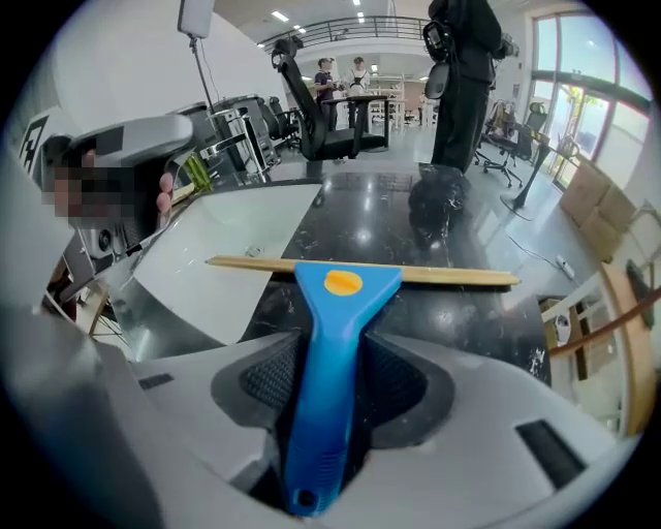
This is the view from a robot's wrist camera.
> How long would a straight line from the handle at pixel (x=328, y=340) to the spot at (x=395, y=254) be? Reply in plain English.
The actual distance between the handle at pixel (x=328, y=340) and the spot at (x=395, y=254) is close to 10.7 centimeters.
> I want to know how far the handle at pixel (x=328, y=340) is from the camera. Reply in plain English.
The z-distance from the camera to the handle at pixel (x=328, y=340) is 9.9 centimeters.
> From where the camera sits, does the spot at (x=395, y=254) lie nearer than the spot at (x=405, y=146)? Yes or no?
Yes
> So is the spot at (x=326, y=169) further from the camera than 20 centimeters, would you say? Yes or no?
Yes
> Do you think the spot at (x=468, y=199) or the spot at (x=427, y=232) is closer to the camera? Reply in plain English.
The nearer to the camera, of the spot at (x=468, y=199) and the spot at (x=427, y=232), is the spot at (x=427, y=232).
> Along the viewing direction, how far away is the spot at (x=215, y=301)? Reply in plain English.
In this image, the depth of the spot at (x=215, y=301) is roughly 14.7 centimeters.
> What's the length of the vector from the spot at (x=215, y=301) to the spot at (x=468, y=199)? Reply in plain English.
The real-world distance between the spot at (x=215, y=301) and the spot at (x=468, y=199) is approximately 38.6 centimeters.
> What distance is the spot at (x=201, y=279) from the camera at? Reply in plain English.
In camera coordinates, the spot at (x=201, y=279) has a depth of 17.0 centimeters.
